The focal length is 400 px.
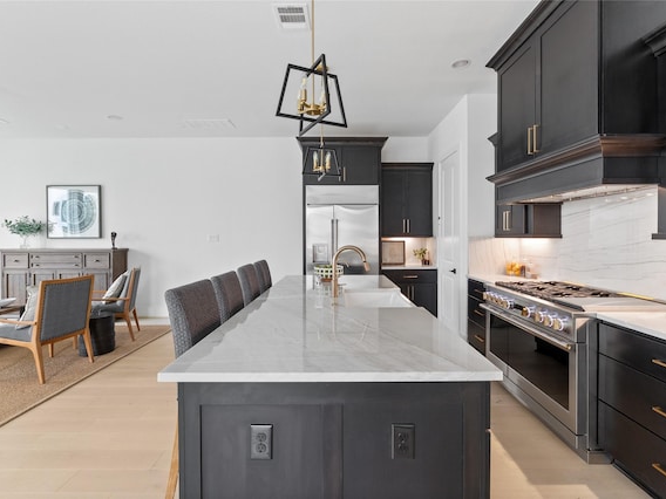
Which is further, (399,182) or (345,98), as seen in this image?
(399,182)

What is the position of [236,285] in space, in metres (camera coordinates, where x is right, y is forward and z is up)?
(-0.61, 2.50, -0.22)

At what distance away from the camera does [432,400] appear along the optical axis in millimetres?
1132

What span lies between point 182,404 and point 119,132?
5782 mm

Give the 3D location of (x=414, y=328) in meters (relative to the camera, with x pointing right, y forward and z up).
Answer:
(0.33, 1.61, -0.32)

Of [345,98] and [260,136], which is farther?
[260,136]

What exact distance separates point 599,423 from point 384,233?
12.4 ft

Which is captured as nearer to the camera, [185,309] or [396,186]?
[185,309]

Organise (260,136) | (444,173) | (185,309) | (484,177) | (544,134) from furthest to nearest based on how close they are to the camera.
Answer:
(260,136) > (444,173) > (484,177) > (544,134) > (185,309)

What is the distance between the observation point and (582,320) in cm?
217

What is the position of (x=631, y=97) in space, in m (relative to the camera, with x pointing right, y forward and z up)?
(1.57, 2.07, 0.80)

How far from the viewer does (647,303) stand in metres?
2.20

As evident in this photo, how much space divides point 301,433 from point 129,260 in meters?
5.91

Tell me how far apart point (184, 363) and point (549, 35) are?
282cm

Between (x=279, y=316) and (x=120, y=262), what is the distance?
4.98 meters

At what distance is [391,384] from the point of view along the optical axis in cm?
114

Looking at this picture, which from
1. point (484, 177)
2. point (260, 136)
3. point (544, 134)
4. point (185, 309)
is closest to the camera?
point (185, 309)

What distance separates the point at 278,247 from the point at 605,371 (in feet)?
15.4

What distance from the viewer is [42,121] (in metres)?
5.20

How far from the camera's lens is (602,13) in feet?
6.74

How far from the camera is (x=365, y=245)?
5294 mm

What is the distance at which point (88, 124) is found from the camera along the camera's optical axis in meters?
5.36

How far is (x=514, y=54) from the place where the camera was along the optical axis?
2960 mm
